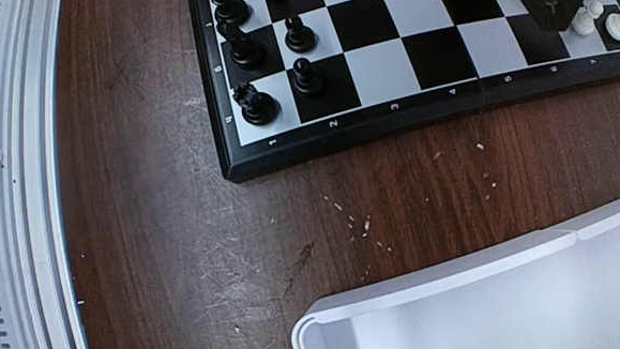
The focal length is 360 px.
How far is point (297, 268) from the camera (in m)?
0.191
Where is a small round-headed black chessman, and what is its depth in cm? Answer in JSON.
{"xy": [307, 80], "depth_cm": 17.2}
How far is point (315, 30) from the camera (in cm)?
17.9
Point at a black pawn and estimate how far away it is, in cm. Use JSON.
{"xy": [300, 39], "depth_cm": 17.4}
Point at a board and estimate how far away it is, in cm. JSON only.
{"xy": [426, 41], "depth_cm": 16.9}
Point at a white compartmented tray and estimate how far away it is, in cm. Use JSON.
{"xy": [514, 338], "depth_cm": 16.7}
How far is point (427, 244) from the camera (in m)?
0.181
